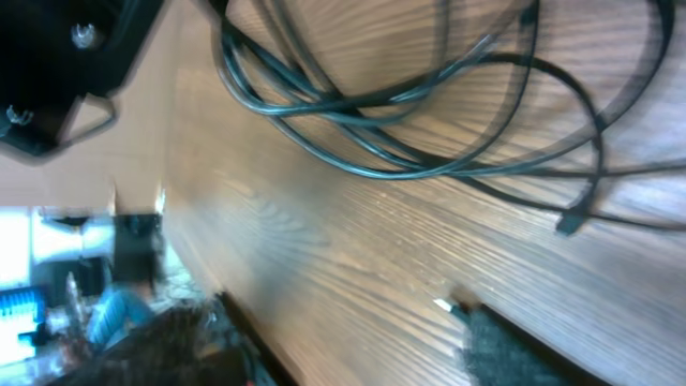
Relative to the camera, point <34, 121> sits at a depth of 12.8 cm.
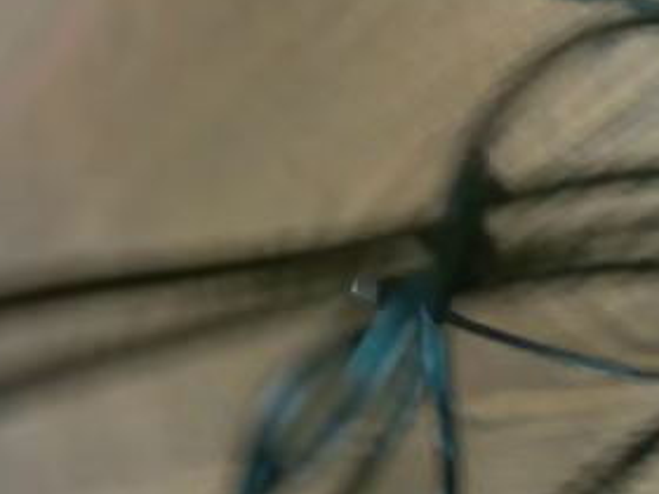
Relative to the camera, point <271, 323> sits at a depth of 46.7 cm.
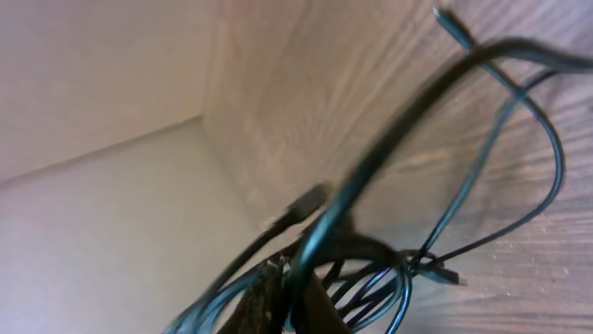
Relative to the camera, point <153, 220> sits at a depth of 85.6 cm.
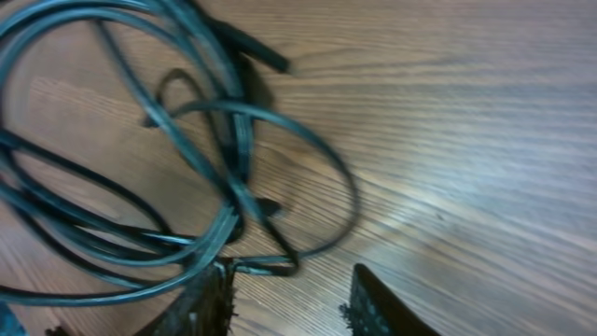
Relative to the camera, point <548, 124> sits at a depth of 22.4 cm.
